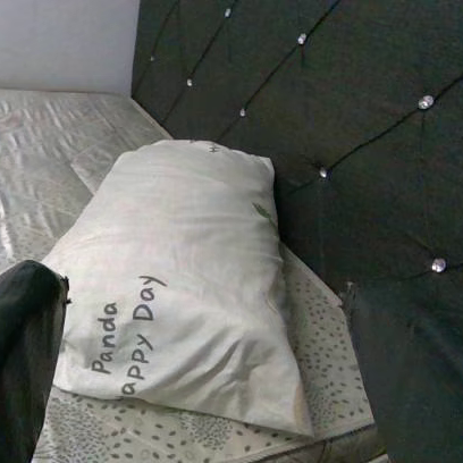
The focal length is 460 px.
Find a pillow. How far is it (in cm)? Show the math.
Position in the image: (170, 261)
Opposite edges: (73, 301), (283, 283)
Size in the image = sqrt((283 - 73)^2 + (301 - 283)^2) = 211 px
Real size: about 27.3 cm
Distance = focal length * real size / size in the image = 460 * 27.3 / 211 = 59.5 cm
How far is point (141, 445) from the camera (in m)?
0.511
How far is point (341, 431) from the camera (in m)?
0.573
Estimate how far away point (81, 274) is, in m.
0.556
